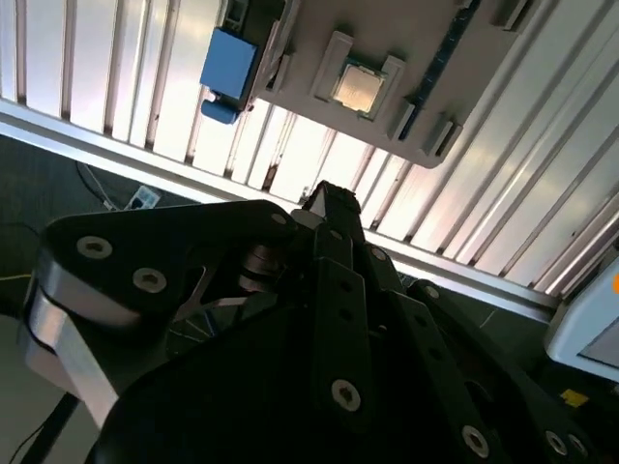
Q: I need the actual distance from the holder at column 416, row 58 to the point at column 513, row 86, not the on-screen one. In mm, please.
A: 91 millimeters
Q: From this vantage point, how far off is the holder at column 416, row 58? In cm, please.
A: 31.2 centimeters
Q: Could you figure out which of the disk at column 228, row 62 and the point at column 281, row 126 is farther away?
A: The point at column 281, row 126
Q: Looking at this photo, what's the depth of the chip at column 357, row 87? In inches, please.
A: 12.4 inches
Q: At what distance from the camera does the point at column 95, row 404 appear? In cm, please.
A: 7.0 centimeters
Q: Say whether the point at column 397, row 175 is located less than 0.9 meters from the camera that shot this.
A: Yes
